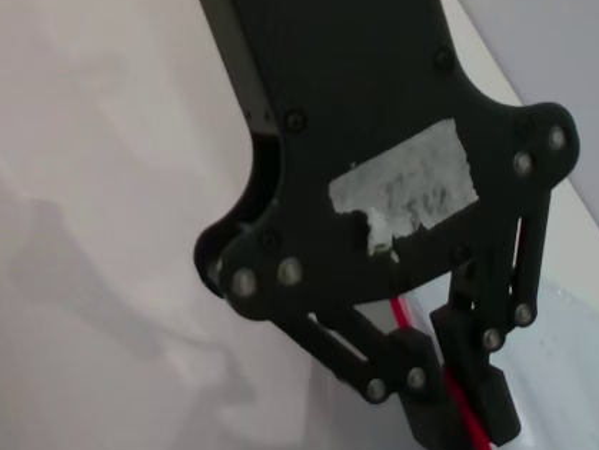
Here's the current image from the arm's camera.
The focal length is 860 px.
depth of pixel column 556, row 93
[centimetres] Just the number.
50.5

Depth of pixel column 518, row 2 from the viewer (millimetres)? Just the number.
524

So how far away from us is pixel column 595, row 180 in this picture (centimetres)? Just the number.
48.7

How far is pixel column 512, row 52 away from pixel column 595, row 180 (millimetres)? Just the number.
100

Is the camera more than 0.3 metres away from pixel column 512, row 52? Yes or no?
yes

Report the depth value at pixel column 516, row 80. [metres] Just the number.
0.532

